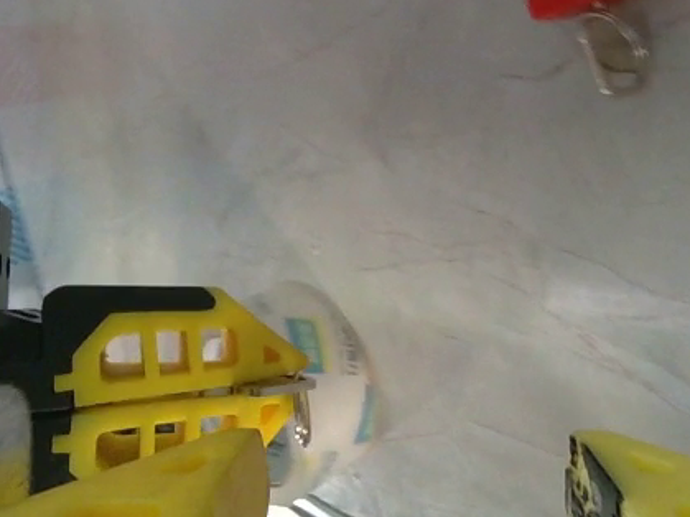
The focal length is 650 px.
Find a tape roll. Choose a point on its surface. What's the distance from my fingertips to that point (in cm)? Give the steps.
Where the fingertips would meet: pixel (414, 463), depth: about 9.3 cm
Tape roll: pixel (300, 312), depth: about 31.6 cm
Ahead = object depth - fingertip depth = 31.6 - 9.3 = 22.3 cm
Right of the fingertips: about -5.2 cm
Down from the fingertips: about 1.0 cm
Distance = sqrt(ahead^2 + right^2 + down^2) = sqrt(22.3^2 + (-5.2)^2 + 1.0^2) = 22.9 cm
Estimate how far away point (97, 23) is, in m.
0.422
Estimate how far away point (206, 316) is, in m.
0.157
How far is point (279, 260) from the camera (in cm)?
34.5
